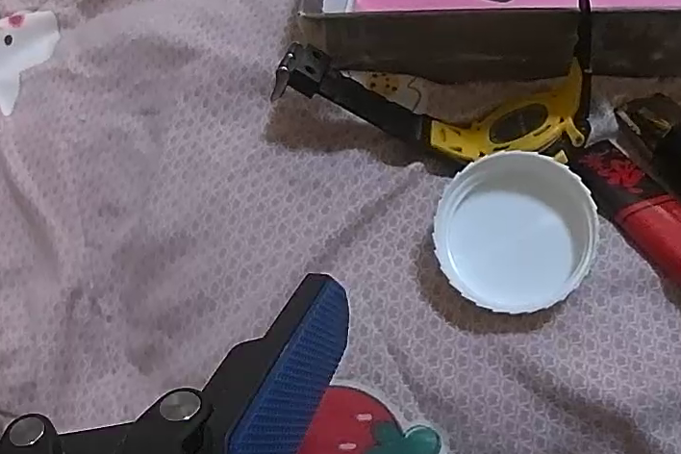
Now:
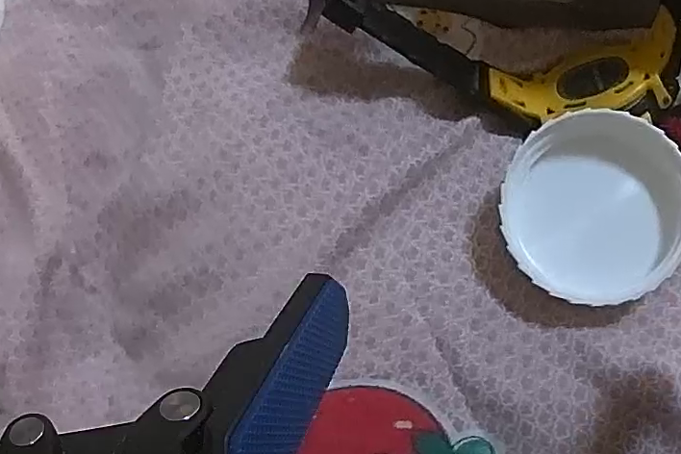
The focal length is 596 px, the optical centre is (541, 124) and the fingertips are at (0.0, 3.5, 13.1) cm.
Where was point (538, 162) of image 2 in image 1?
[467, 197]
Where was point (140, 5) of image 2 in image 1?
[140, 77]
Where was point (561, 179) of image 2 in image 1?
[486, 210]
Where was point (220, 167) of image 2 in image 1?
[211, 211]
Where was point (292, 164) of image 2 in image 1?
[270, 207]
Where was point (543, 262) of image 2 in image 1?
[472, 279]
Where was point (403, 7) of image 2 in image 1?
[357, 72]
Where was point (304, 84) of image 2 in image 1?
[278, 140]
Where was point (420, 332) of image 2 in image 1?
[375, 339]
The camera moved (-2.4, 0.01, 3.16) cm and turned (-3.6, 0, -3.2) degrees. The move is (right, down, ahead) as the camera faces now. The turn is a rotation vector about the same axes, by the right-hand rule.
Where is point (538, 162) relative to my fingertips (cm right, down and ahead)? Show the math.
Match in image 1: (467, 197)
Lens distortion: small
Without the rotation = (467, 197) rotated by (3.6, 0, 3.2) degrees = (465, 155)
Parallax in x = 465 - 538 = -73 px
Pixels from centre = 465 - 541 = -76 px
Depth = (focal length * move right - pixels from centre * move ahead) / parallax = (596 * (-2.4) - (-76) * 3.16) / (-73) = (-1430.4 - (-240.16)) / (-73) = -1190.24 / (-73) = 16.3 cm
Right of the camera = (x - centre x) * depth / focal length = (538 - 541) * 16.3 / 596 = -0.1 cm
Down from the camera = (y - centre y) * depth / focal length = (162 - 124) * 16.3 / 596 = 1.0 cm
Offset = (right, down, depth) - fingertips = (-0.1, 1.0, 16.3) - (0.0, 3.5, 13.1) = (-0.1, -2.5, 3.2) cm
Between the fingers? no
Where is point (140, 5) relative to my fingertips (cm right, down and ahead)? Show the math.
Match in image 1: (140, 77)
Lens distortion: too large to triangulate
Estimated depth ~ 17.9 cm
Right of the camera ~ -14.7 cm
Down from the camera ~ -4.4 cm
Offset = (right, down, depth) - fingertips = (-14.7, -4.4, 17.9) - (0.0, 3.5, 13.1) = (-14.7, -7.9, 4.8) cm
Between the fingers? no
